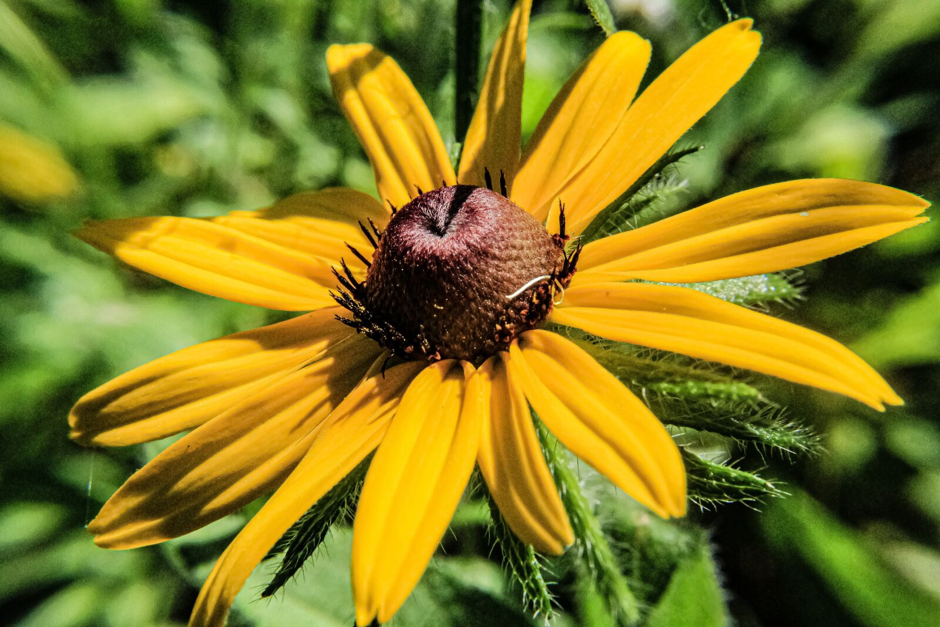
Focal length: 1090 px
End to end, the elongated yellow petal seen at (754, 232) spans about 27 mm.
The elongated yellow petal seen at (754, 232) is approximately 6 mm in width.
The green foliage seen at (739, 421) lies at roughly 78 mm from the camera.
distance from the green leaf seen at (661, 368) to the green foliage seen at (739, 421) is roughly 7 mm
